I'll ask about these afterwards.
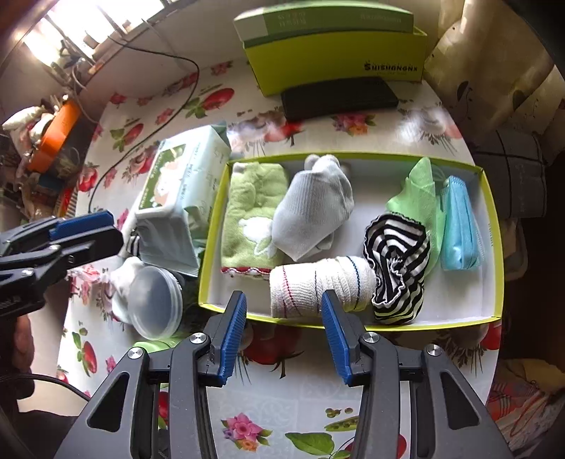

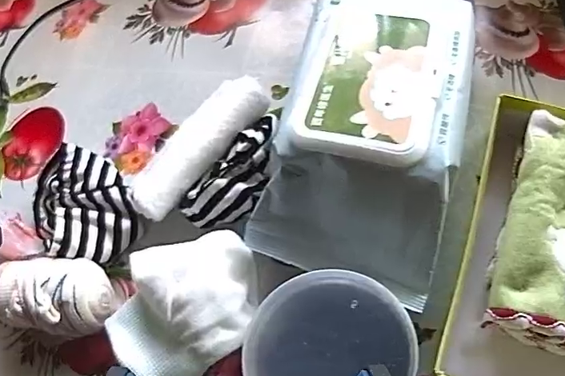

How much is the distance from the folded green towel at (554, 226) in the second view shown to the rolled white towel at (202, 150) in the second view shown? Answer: 7.5 in
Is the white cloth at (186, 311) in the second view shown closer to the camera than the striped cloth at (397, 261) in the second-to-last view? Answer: no
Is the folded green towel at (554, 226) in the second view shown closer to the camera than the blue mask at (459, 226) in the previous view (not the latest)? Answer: no
